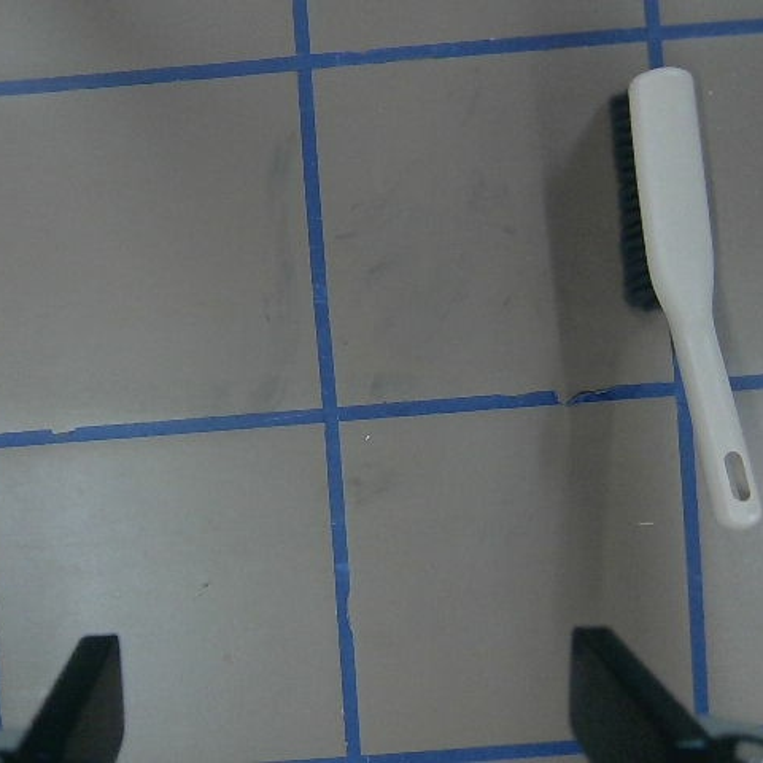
Query: Where does the white brush handle at pixel x=663, y=102 sit, left or right, with respect to the gripper?
Result: right
Query: As viewed from the wrist camera, by how much is the white brush handle at pixel x=663, y=102 above or below the gripper's line (cm)? A rough figure will do. Digits only. Use signs: + is down.
Result: -20
Query: What is the depth gap between the gripper fingertips and the white brush handle at pixel x=663, y=102, along the approach direction only (cm)? A rough figure will do. Digits only.
Result: 31
